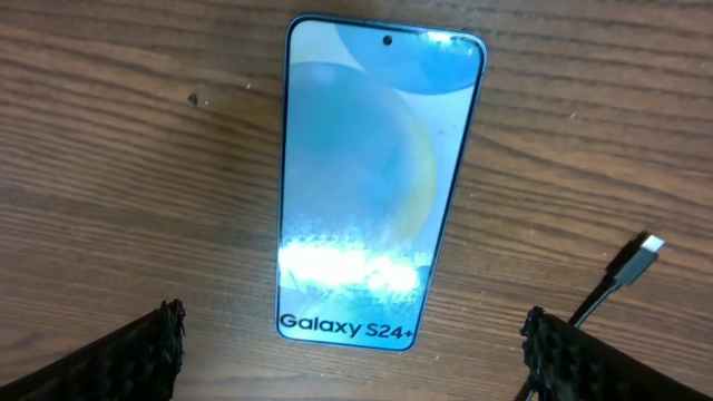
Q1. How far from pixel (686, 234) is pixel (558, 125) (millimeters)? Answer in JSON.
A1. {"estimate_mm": 91}

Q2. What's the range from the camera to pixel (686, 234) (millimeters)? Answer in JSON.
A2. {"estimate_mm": 174}

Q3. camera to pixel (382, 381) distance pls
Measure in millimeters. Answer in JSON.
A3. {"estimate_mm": 219}

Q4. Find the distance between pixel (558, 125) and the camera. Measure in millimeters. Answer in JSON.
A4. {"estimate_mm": 153}

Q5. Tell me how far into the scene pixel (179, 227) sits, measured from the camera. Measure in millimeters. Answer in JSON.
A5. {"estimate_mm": 176}

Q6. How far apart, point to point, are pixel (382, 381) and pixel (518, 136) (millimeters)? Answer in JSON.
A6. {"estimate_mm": 160}

